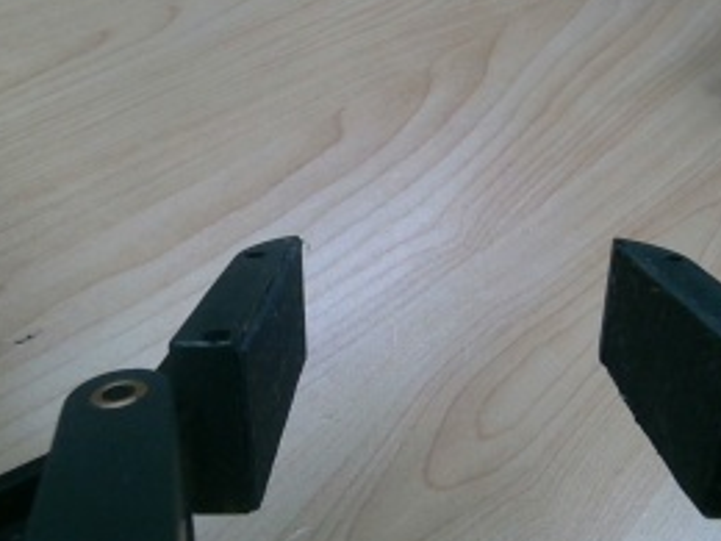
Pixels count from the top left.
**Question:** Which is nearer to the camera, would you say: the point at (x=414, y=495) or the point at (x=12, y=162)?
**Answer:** Pretty sure it's the point at (x=414, y=495).

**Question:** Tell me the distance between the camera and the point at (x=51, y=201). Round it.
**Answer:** Roughly 21 cm from the viewpoint.

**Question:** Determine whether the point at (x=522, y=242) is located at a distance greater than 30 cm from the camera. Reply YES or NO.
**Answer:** NO.

